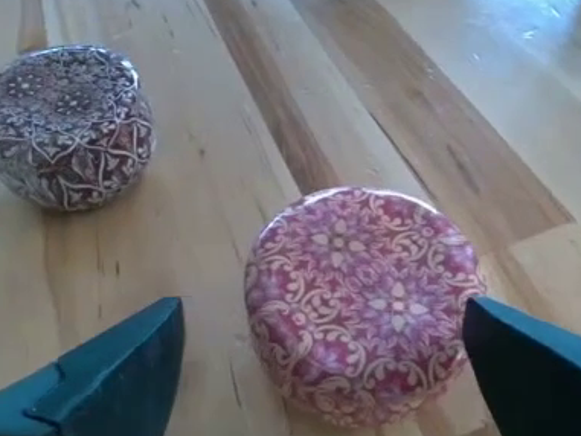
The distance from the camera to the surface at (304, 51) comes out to 25.1 cm.
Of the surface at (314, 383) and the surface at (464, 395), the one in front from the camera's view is the surface at (314, 383).
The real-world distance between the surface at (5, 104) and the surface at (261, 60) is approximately 12.0 cm.
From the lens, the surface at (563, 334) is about 8.3 cm away.
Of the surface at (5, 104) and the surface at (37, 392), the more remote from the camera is the surface at (5, 104).
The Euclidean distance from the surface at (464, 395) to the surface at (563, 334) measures 7.1 cm.
